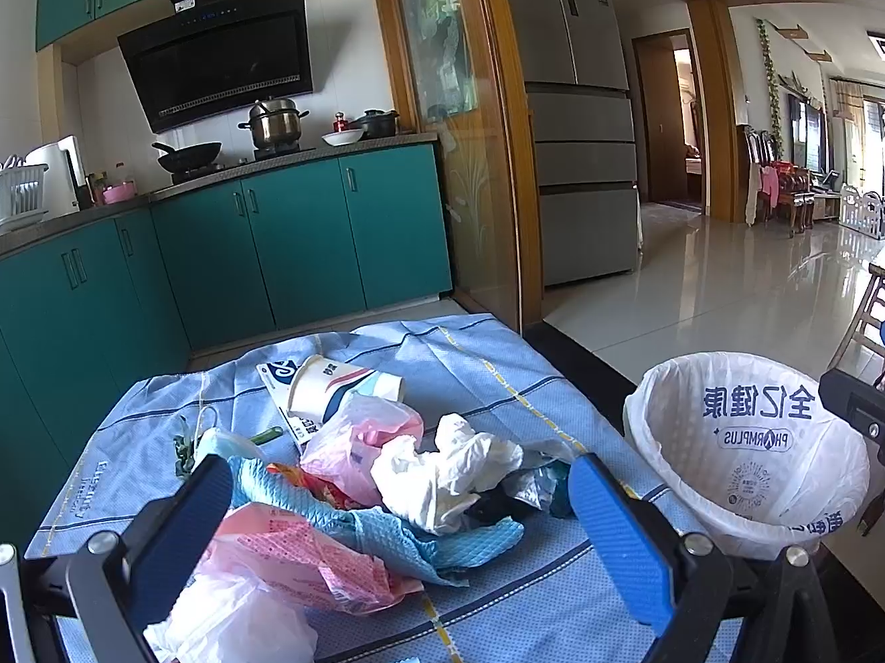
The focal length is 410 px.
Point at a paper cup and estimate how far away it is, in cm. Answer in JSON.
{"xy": [320, 384], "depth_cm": 33.7}
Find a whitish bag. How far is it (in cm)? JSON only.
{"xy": [741, 435], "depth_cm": 37.3}
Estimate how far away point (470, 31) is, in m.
1.073
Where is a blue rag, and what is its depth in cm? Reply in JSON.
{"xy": [376, 532], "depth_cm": 21.0}
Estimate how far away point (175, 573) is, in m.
0.071
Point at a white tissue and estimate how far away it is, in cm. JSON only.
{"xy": [428, 490], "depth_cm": 21.5}
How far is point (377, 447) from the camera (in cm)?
26.2
